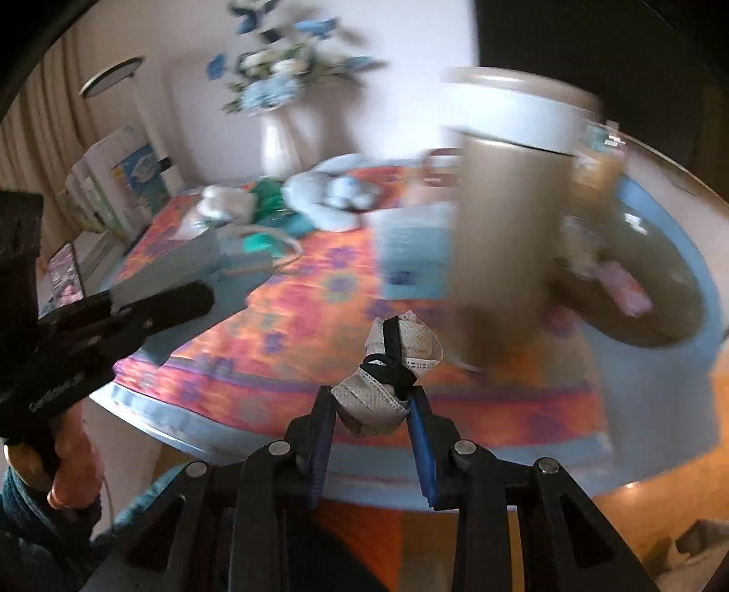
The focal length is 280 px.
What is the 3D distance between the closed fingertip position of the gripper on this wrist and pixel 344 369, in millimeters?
102

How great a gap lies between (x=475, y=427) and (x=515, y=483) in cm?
12.6

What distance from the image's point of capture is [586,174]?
31.4 cm

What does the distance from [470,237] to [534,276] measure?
0.140 feet

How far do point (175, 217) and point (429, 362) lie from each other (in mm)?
633

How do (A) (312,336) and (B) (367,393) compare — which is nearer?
(B) (367,393)

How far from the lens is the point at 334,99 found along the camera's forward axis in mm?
424

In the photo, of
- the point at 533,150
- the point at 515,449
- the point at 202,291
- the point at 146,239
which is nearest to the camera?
the point at 533,150

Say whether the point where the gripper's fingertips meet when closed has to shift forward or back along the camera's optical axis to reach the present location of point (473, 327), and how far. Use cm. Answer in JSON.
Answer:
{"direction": "forward", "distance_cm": 5.1}

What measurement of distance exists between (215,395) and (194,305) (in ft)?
0.444

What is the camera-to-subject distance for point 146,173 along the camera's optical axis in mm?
482

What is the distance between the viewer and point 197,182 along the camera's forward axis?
59.3 cm

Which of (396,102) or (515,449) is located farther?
(396,102)

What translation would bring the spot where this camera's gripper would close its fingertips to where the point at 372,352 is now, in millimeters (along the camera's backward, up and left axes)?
(-3, 21, -2)

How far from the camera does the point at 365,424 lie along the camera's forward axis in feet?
0.361

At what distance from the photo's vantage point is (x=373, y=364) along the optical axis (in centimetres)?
12.1

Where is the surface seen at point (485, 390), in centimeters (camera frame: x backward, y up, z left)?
(-19.5, -5.4, -9.2)

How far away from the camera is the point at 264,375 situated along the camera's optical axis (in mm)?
234

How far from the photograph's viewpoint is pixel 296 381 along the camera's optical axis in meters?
0.227

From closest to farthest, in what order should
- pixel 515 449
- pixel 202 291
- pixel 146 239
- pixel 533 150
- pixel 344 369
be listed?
1. pixel 533 150
2. pixel 202 291
3. pixel 515 449
4. pixel 344 369
5. pixel 146 239

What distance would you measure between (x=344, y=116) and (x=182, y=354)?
0.510m

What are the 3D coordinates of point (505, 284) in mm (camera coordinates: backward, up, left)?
(-143, 19, -78)

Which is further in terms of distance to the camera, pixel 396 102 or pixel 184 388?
pixel 396 102

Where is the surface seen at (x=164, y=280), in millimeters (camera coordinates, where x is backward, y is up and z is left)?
(-116, 20, 102)

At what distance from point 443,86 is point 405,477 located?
1.917ft

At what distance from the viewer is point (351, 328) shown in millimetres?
255

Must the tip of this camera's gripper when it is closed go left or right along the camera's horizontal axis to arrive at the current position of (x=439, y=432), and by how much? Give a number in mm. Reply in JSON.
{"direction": "right", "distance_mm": 24}
